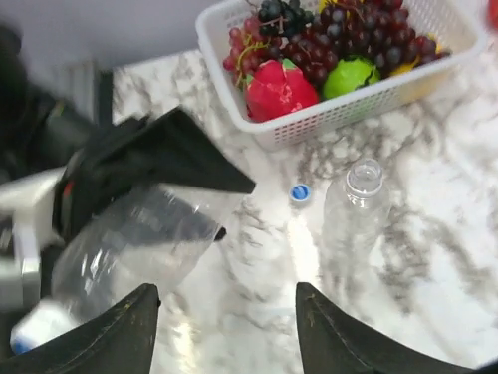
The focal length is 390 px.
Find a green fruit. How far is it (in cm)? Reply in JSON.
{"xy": [355, 74], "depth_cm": 54.1}
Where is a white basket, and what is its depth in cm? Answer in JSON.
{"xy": [456, 30], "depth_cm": 53.6}
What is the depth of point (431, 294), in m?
0.496
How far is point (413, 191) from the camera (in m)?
0.558
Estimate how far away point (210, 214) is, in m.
0.272
